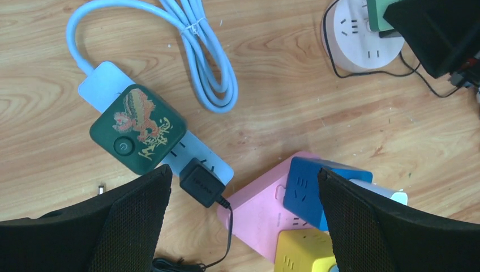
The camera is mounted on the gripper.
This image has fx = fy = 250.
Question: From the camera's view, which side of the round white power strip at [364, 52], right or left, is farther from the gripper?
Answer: right

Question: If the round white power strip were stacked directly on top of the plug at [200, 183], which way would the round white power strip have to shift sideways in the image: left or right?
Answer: left

